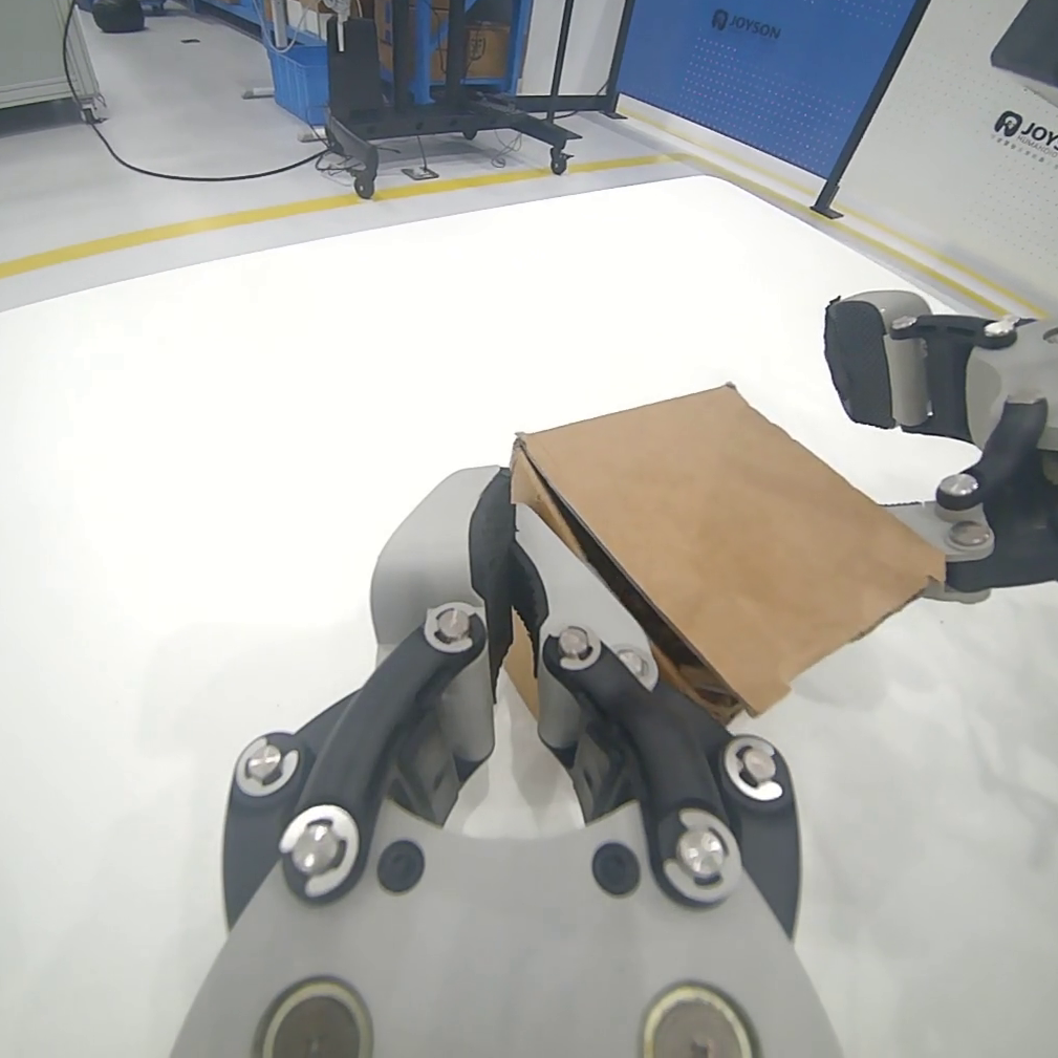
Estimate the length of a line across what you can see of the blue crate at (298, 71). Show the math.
True size: about 29.1 cm
Opposite edges: (296, 45), (296, 115)
Size in the image = 115 - 45 = 70 px
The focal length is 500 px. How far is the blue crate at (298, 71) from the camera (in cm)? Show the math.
Distance from the camera = focal length * true size / size in the image = 500 * 29.1 / 70 = 207.9 cm
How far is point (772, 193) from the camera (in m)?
2.584
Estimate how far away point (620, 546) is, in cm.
11.0
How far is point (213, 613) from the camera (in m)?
0.164
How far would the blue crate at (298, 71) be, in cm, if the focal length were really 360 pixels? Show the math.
Distance from the camera = focal length * true size / size in the image = 360 * 29.1 / 70 = 149.7 cm
